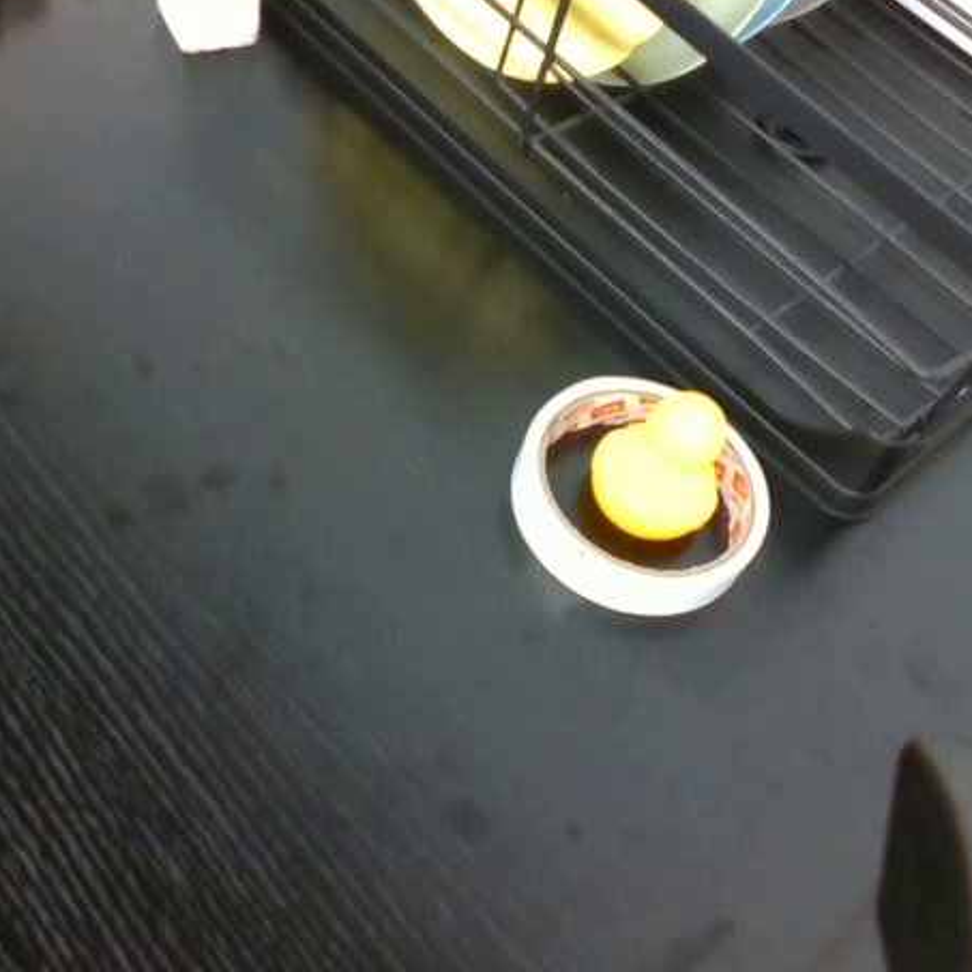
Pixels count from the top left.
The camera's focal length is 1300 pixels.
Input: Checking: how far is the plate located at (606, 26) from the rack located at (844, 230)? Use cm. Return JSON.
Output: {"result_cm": 13.7}
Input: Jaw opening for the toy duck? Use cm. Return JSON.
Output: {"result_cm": 4.3}
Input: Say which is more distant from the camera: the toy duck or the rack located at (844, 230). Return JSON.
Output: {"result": "rack"}
